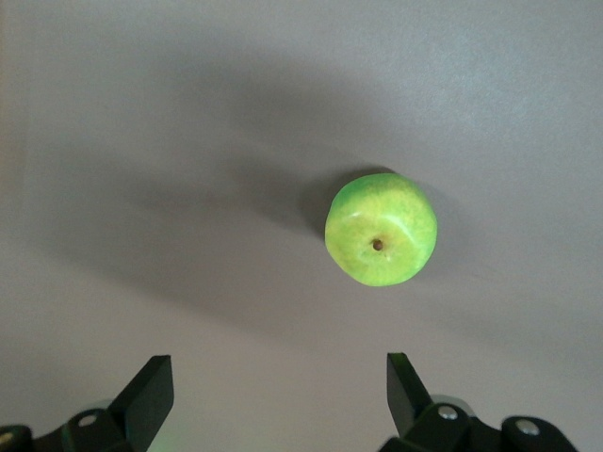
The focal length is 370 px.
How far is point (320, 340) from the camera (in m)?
0.36
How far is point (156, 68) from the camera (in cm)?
28.8
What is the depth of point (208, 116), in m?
0.29
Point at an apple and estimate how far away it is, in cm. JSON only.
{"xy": [382, 223], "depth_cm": 23.1}
